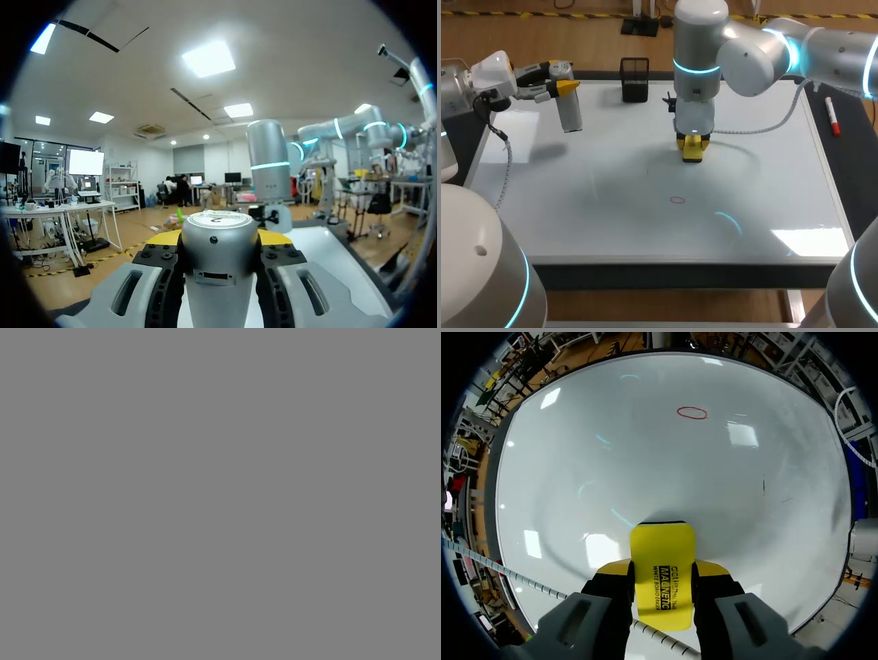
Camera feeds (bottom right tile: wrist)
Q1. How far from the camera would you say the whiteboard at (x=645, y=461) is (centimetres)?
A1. Around 13.3 cm.

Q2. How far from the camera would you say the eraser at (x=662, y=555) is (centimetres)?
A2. Around 9.5 cm.

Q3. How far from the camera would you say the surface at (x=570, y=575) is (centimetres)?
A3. Around 12.6 cm.

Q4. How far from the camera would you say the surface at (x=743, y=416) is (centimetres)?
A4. Around 13.6 cm.

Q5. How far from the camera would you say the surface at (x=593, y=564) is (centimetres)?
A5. Around 12.7 cm.

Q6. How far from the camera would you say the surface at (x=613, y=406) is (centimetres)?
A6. Around 13.9 cm.

